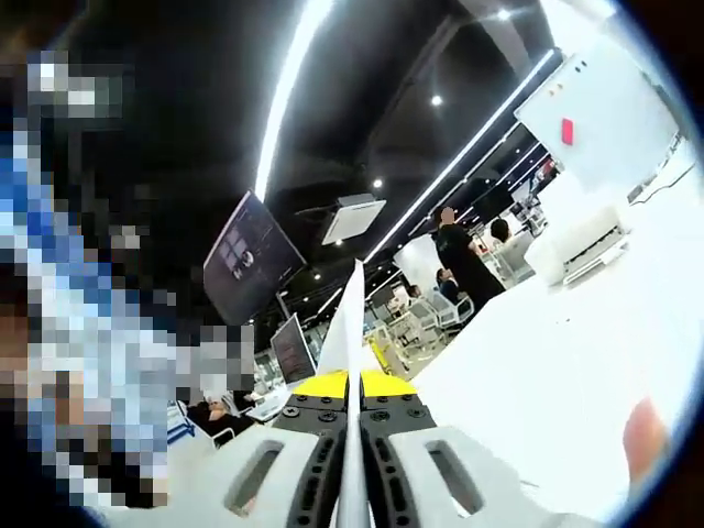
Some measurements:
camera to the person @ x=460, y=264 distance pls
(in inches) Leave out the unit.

83.5

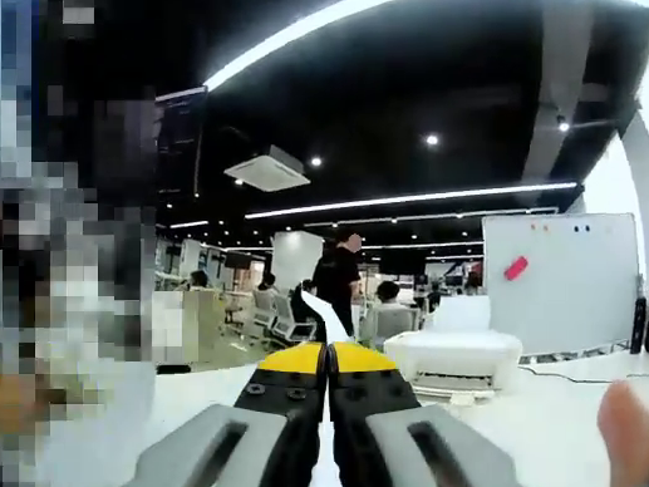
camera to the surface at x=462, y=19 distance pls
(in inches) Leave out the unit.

48.1

